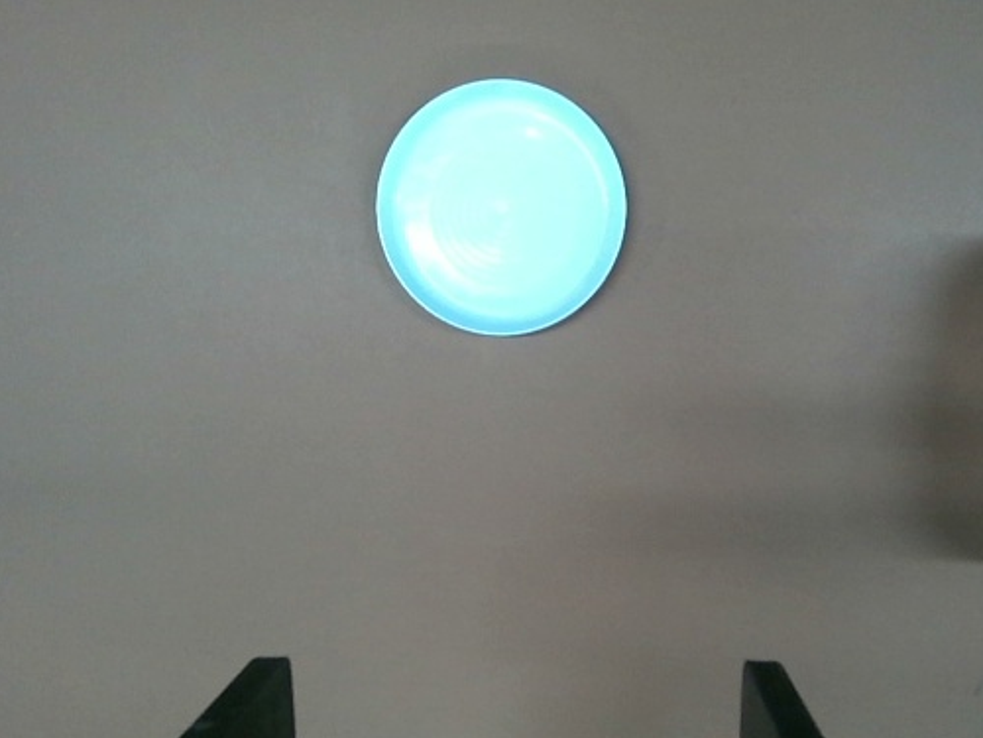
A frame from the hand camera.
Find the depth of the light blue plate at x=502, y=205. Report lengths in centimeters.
Looks like 57.1 cm.

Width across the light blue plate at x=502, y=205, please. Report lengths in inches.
Looks like 7.4 in.

